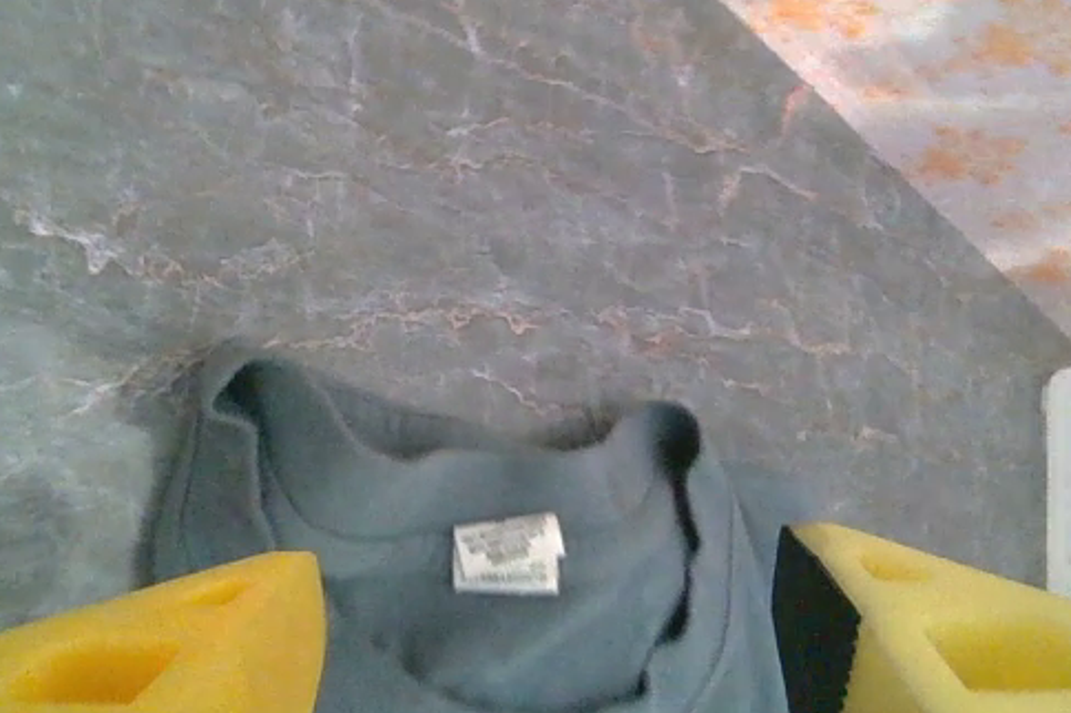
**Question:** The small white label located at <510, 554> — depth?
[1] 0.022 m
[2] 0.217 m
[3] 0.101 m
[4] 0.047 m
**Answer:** [2]

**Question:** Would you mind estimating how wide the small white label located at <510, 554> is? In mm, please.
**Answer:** 17 mm.

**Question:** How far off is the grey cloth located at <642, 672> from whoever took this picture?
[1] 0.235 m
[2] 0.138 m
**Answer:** [1]

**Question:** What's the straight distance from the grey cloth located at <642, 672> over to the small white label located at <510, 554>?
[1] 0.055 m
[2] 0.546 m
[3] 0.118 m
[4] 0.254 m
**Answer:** [1]

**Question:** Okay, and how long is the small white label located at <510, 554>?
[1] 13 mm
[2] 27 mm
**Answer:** [2]

